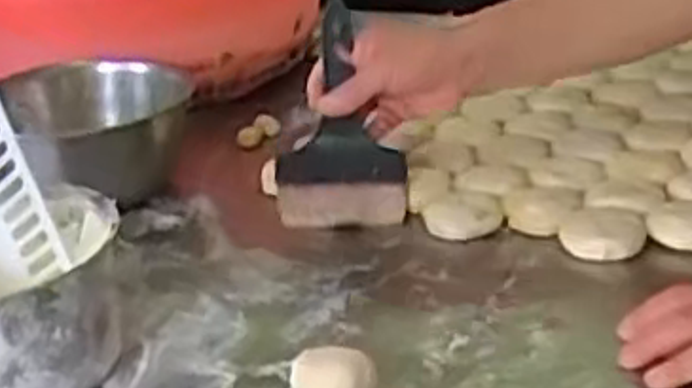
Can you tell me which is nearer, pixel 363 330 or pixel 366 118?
pixel 363 330

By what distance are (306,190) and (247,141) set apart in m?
0.162

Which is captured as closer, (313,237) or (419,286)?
(419,286)

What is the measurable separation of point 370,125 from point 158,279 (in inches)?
8.37

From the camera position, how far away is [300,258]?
32.33 inches

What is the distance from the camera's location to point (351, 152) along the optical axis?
863mm

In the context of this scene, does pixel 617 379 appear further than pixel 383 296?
No

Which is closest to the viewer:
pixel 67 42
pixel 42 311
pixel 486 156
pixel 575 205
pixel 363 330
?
pixel 42 311

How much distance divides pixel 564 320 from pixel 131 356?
273 mm

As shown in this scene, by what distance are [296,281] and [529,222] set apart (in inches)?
6.87

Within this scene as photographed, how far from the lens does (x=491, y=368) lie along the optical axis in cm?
66.7

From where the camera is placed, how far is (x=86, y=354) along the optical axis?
658 millimetres

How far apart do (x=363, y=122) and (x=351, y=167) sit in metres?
0.050

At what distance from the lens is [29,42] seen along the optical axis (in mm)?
1111

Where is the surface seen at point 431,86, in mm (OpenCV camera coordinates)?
(65, -82, 856)

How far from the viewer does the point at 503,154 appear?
905mm

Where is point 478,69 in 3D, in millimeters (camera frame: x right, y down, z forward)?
(101, -95, 855)

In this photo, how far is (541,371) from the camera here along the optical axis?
0.668 meters

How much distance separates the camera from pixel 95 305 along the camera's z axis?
2.143ft

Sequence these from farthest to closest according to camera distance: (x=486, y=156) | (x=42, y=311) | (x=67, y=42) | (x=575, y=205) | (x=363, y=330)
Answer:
(x=67, y=42), (x=486, y=156), (x=575, y=205), (x=363, y=330), (x=42, y=311)

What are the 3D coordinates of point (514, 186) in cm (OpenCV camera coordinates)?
(12.7, -0.6, 85.3)

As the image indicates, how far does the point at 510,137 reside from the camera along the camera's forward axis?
3.062ft

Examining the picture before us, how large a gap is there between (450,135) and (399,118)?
7.2 centimetres
